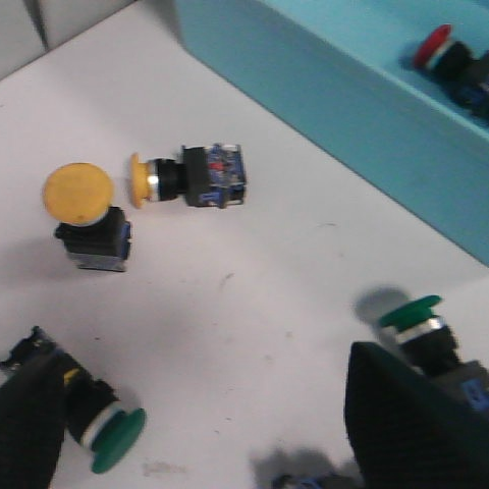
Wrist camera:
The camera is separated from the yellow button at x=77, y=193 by 26.6 centimeters.
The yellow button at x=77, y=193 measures 3.6 centimeters across.
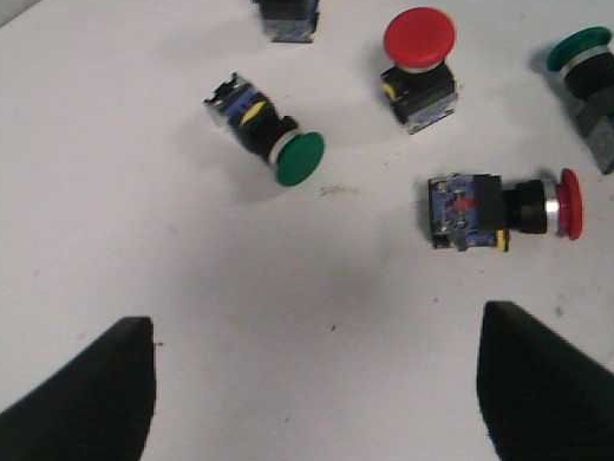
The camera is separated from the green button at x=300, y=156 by 34.5 centimeters.
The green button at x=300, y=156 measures 3.7 centimeters across.
